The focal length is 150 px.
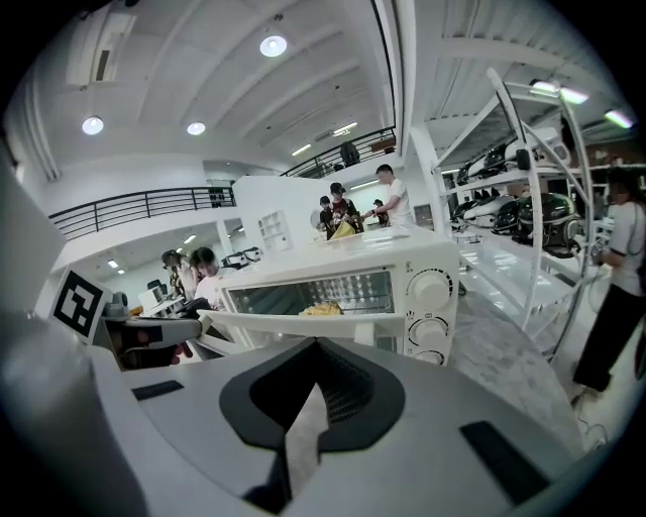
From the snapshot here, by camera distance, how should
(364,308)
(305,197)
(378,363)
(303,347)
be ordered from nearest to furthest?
(378,363)
(303,347)
(364,308)
(305,197)

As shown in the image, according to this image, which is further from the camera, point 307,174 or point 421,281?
point 307,174

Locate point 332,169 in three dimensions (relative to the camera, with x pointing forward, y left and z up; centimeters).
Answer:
(501.5, -51.1, 336.5)

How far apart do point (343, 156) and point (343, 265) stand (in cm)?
587.6

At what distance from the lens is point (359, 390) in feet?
0.208

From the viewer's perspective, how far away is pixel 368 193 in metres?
4.955

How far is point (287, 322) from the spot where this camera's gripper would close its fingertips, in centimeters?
5.5

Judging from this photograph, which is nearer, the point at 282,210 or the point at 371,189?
the point at 282,210

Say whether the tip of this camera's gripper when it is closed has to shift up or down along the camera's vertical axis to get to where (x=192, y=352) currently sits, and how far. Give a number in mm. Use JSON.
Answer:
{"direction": "down", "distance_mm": 206}

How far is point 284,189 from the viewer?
13.335ft

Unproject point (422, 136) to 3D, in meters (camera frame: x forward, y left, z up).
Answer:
(1.843, -1.766, 2.122)

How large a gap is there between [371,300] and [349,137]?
249.72 inches

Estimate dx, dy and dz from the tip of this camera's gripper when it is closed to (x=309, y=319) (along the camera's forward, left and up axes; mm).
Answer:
(40, 2, -5)

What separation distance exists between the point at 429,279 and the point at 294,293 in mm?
429

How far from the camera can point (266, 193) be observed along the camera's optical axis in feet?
13.941

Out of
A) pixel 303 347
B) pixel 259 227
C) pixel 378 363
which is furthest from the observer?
pixel 259 227

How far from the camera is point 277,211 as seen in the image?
168.95 inches

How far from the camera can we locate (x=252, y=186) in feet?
14.278

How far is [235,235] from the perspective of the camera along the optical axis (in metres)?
5.225

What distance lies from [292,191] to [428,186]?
3.315 meters

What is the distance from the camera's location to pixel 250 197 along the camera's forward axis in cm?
447.0

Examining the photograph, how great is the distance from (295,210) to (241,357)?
14.305 feet

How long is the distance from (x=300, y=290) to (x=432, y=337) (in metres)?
0.436

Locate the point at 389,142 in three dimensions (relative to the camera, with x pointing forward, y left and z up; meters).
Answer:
(3.940, -2.298, 3.866)

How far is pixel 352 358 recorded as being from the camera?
7.7cm

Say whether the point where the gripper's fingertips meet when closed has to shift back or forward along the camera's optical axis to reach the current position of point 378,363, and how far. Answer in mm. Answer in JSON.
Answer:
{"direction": "back", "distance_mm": 36}
